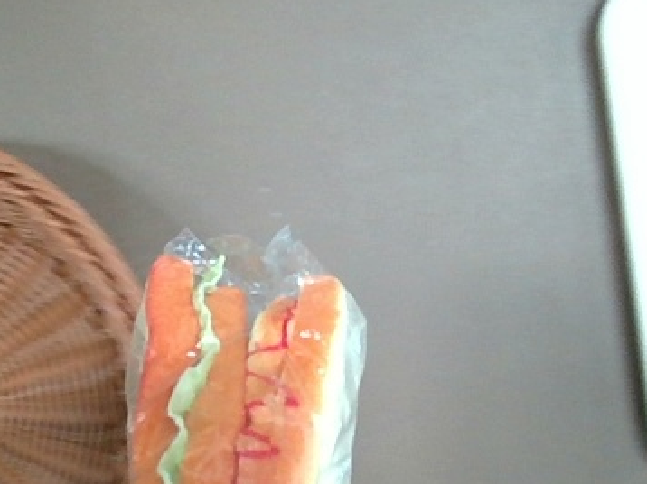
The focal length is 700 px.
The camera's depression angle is 90 deg.
